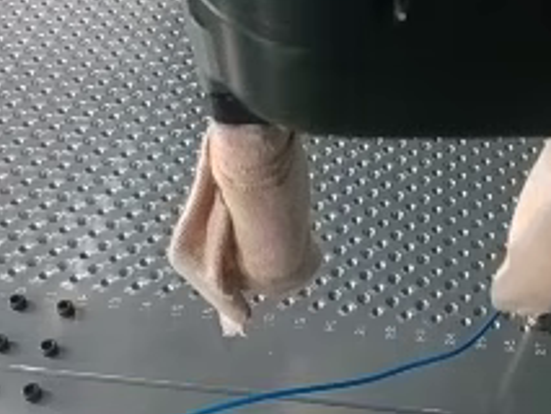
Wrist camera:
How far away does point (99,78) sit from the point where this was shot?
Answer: Approx. 26.7 in
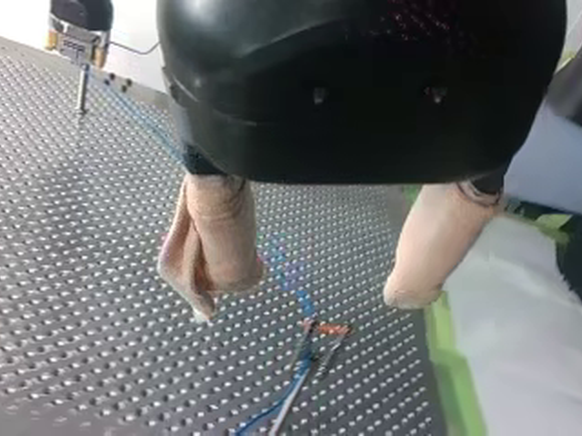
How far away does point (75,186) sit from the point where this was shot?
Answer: Approx. 27.9 in
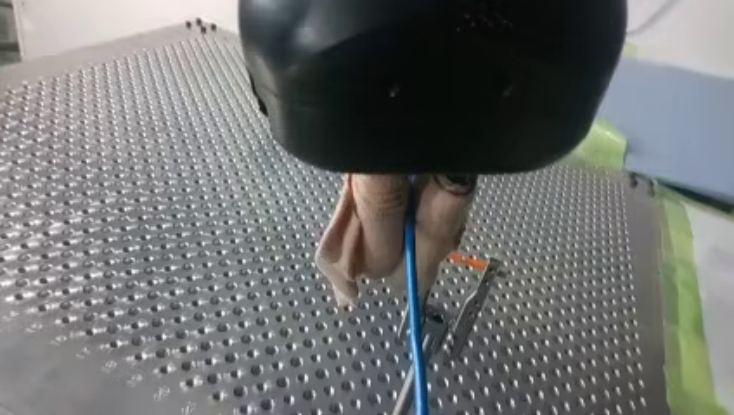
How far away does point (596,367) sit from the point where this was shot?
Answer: Approx. 17.2 in
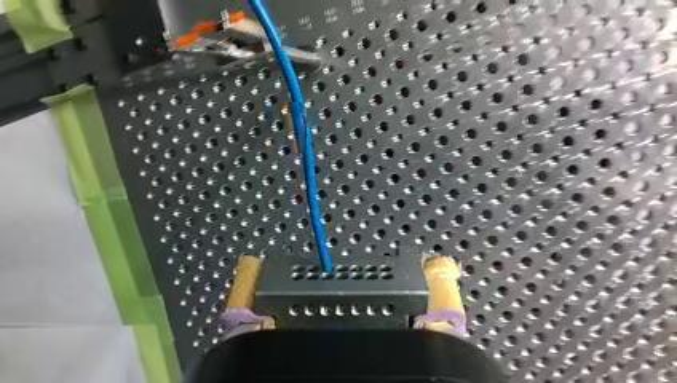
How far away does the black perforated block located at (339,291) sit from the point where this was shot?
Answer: Approx. 4.3 in
